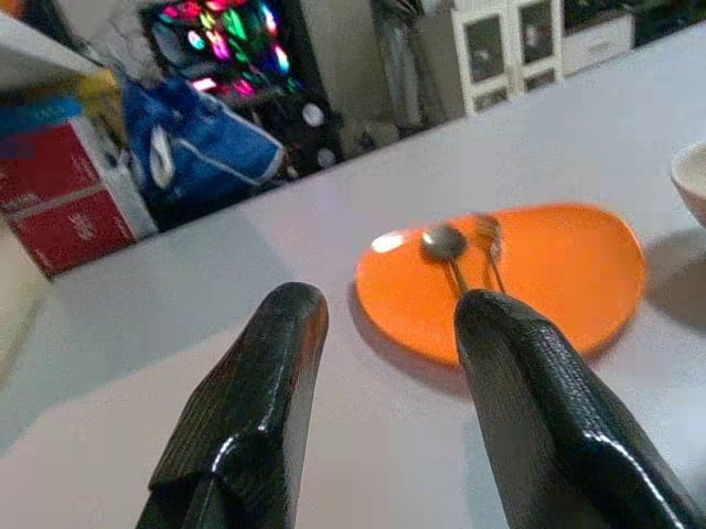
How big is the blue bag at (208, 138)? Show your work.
True span ≈ 24.8 cm
Opposite edges: (130, 146), (267, 133)
Span in pixels = √((267 - 130)² + (146 - 133)²) = 138 px
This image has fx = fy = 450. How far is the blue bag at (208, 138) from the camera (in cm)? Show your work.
Distance = focal length · true span / span in pixels = 450 · 24.8 / 138 = 80.9 cm
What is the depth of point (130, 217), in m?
0.771
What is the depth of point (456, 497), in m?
0.226
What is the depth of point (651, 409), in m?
0.234
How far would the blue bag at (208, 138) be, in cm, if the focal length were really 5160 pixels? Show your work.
Distance = focal length · true span / span in pixels = 5160 · 24.8 / 138 = 927.3 cm
